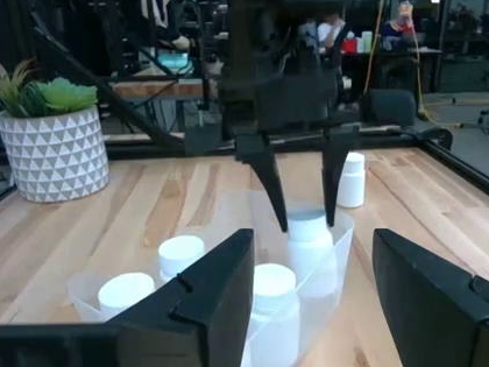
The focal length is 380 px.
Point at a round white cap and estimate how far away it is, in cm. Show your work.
Pixel: (183, 249)
Endpoints: (159, 267), (198, 237)
Size in pixels = √((198 − 159)² + (267 − 237)²) = 49 px
True size ≈ 3.8 cm
Depth = focal length × true size / size in pixels = 380 × 3.8 / 49 = 29.5 cm
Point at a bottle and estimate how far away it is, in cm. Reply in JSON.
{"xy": [276, 304], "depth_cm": 24.9}
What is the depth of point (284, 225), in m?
0.328
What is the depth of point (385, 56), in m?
3.719
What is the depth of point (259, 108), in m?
0.284
